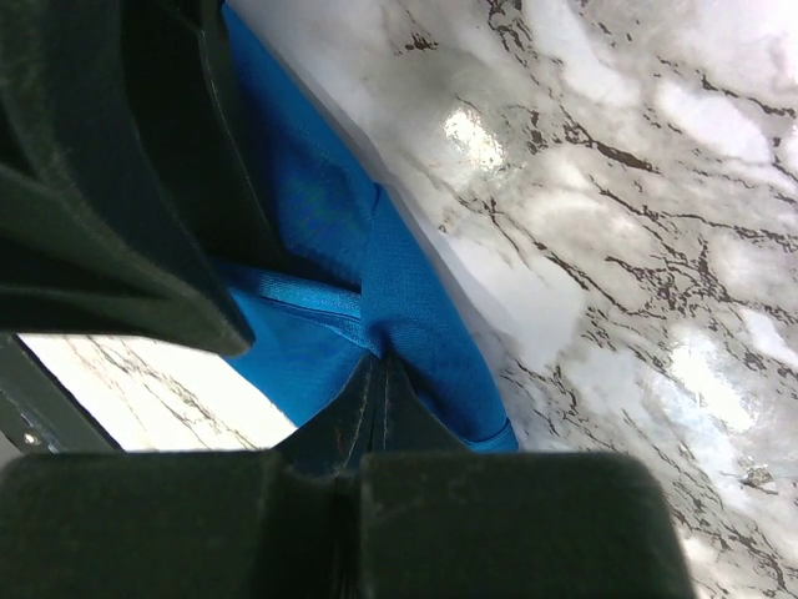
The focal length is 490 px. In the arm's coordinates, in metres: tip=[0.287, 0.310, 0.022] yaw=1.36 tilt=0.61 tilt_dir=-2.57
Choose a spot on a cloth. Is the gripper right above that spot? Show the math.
Cloth: pixel (362, 292)
Spot straight below the gripper: (395, 352)
Offset right in the image ≈ -0.004 m
Offset up in the image ≈ 0.025 m
Image right, in the arm's axes = (cos(yaw), sin(yaw)) = (cos(1.36), sin(1.36)) = (0.209, 0.978)
Image up, in the arm's axes = (-sin(yaw), cos(yaw)) = (-0.978, 0.209)
Move = offset right × image right + offset up × image up = -0.004 × (0.209, 0.978) + 0.025 × (-0.978, 0.209) = (-0.025, 0.001) m
New position = tip + move = (0.287, 0.310) + (-0.025, 0.001) = (0.262, 0.311) m
Length of the move = √((-0.025)² + 0.001²) = 0.025 m
Lined up (within 0.02 m)? 0.025 ≥ 0.02, so no
